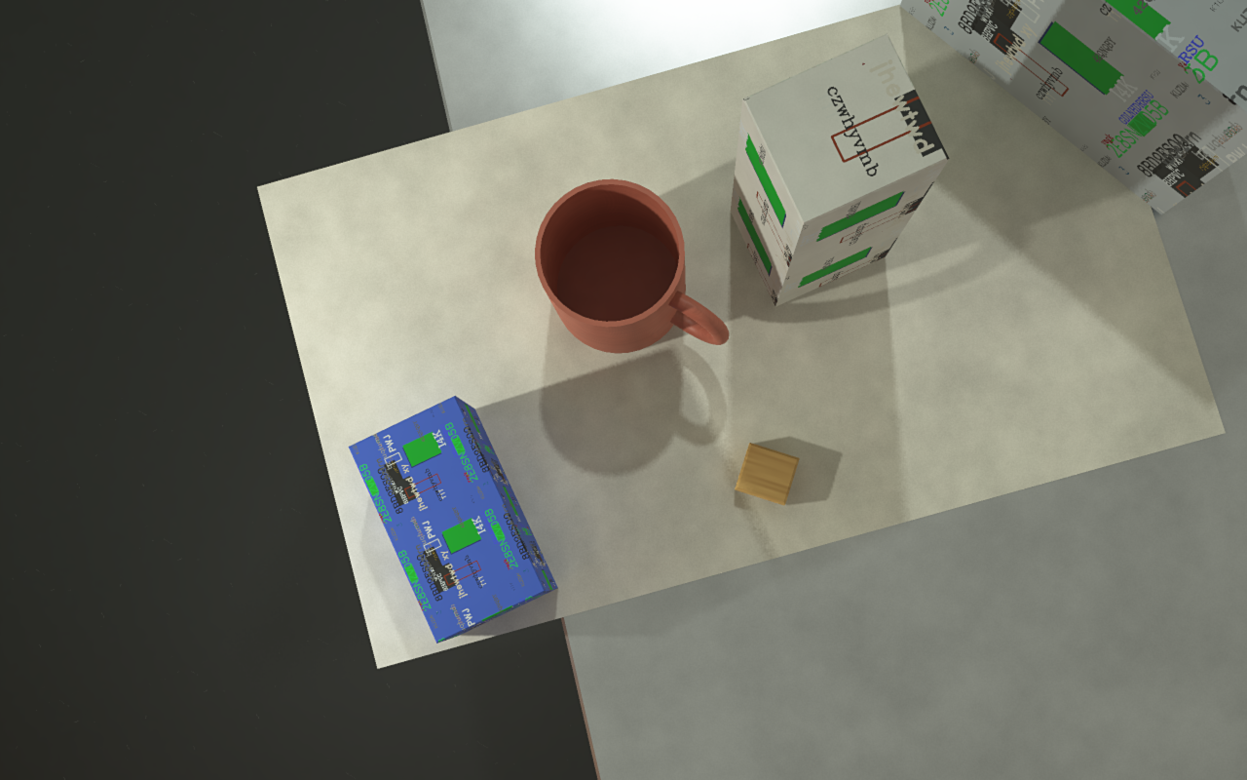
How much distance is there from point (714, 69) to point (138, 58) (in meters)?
1.251

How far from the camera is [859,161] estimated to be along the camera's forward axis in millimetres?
666

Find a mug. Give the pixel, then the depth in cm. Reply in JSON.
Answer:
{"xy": [619, 268], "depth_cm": 89.0}

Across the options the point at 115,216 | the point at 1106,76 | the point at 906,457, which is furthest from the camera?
the point at 115,216

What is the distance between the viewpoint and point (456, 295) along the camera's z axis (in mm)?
897

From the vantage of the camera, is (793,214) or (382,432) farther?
(382,432)

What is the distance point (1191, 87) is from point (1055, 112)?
143 millimetres

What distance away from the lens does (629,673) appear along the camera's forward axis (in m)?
0.866

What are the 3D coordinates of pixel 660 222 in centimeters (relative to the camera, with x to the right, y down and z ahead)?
(2.1, -9.8, 83.7)

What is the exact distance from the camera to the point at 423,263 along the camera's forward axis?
90.1cm

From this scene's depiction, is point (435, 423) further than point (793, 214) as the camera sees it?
Yes

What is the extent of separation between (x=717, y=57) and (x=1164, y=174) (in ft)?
0.918

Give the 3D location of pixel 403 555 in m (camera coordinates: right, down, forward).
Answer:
(-0.124, 0.093, 0.804)

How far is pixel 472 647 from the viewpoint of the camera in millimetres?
1801

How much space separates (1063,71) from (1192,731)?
39.5 centimetres

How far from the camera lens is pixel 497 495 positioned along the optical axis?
0.805 meters

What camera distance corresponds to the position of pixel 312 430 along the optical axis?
1.842m

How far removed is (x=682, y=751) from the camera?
2.820 feet
